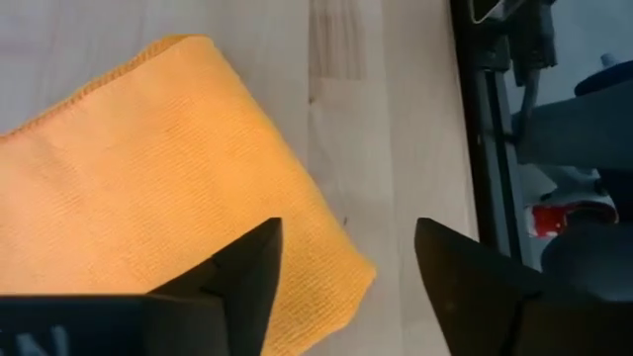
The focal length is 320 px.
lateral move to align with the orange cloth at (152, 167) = left by 92 mm
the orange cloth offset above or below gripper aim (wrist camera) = up by 8 mm
